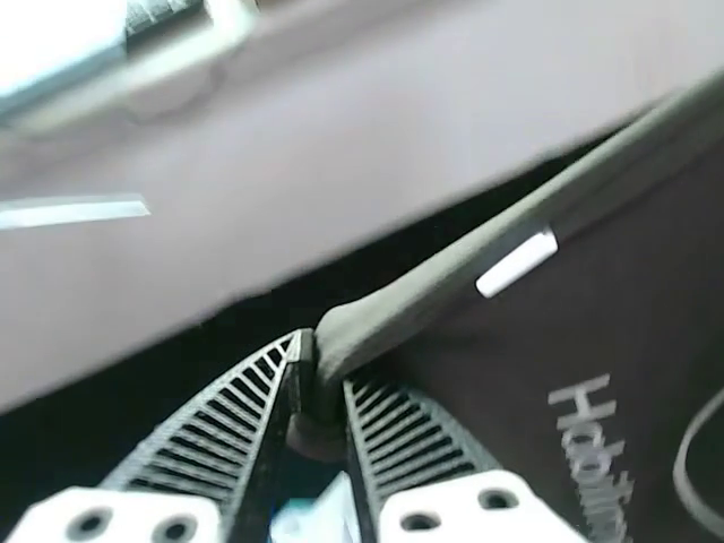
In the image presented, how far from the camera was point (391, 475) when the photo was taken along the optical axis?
87mm

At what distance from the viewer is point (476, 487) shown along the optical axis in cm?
7.8

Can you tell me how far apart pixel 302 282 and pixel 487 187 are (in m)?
0.26

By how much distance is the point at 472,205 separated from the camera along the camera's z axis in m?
0.63

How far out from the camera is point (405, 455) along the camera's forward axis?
0.09m

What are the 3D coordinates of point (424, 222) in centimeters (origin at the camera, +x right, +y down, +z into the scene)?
(7.7, -5.4, 63.2)

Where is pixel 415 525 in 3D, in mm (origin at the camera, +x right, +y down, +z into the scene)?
(8, 38, 75)

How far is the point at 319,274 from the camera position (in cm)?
64.1

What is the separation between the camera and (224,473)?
0.285 ft

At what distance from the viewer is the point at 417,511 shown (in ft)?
0.24

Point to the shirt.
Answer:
(487, 273)

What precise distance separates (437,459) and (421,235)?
0.55 m

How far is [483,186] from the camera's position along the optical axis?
62.0 cm
